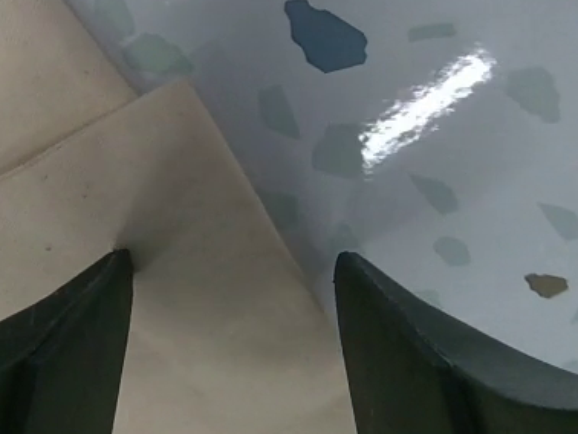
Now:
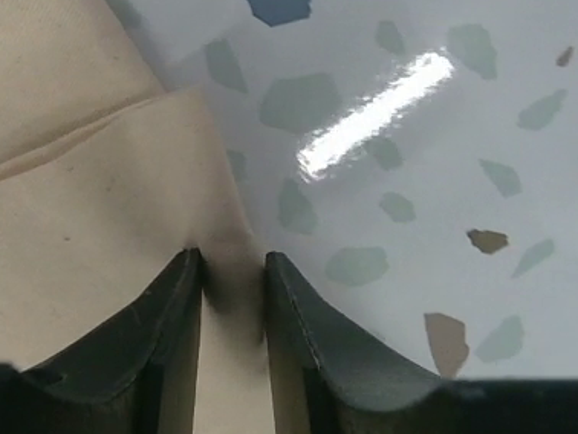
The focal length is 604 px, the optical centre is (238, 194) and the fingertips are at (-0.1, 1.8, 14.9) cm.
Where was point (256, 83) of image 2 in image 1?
[308, 129]
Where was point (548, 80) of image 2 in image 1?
out of view
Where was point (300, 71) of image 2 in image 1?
[354, 117]
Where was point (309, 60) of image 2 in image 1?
[364, 106]
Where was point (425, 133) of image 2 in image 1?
[483, 178]
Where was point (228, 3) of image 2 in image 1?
[282, 50]
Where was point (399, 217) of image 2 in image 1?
[454, 261]
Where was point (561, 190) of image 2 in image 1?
out of view
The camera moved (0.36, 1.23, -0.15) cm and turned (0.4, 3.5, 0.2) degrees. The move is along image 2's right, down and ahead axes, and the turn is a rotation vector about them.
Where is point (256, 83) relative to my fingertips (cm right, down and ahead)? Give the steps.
Same point in image 1: (308, 129)
Lens distortion: small
Corrected for the turn = (308, 129) rotated by (-0.4, -3.5, -0.2) degrees = (271, 133)
Disparity in y = 133 - 83 = 50 px
Pixels from centre = 133 - 194 = -61 px
Depth = (focal length * move down - pixels from centre * move ahead) / disparity = (604 * 1.23 - (-61) * (-0.15)) / 50 = (742.92 - 9.15) / 50 = 733.77 / 50 = 14.7 cm
Right of the camera = (x - centre x) * depth / focal length = (256 - 238) * 14.7 / 604 = 0.4 cm
Down from the camera = (y - centre y) * depth / focal length = (83 - 194) * 14.7 / 604 = -2.7 cm
From the fingertips = (right, down, depth) - fingertips = (0.4, -2.7, 14.7) - (-0.1, 1.8, 14.9) = (0.5, -4.5, -0.2) cm
Would closing now pinch that exact spot? no
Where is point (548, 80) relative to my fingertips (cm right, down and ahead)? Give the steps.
Same point in image 1: out of view, so can't triangulate
Depth by eye ≈ 15.1 cm
Right of the camera = (x - centre x) * depth / focal length = (548 - 238) * 15.1 / 604 = 7.8 cm
Down from the camera = (y - centre y) * depth / focal length = (80 - 194) * 15.1 / 604 = -2.8 cm
From the fingertips = (right, down, depth) - fingertips = (7.8, -2.8, 15.1) - (-0.1, 1.8, 14.9) = (7.9, -4.6, 0.2) cm
Would closing now pinch that exact spot? no
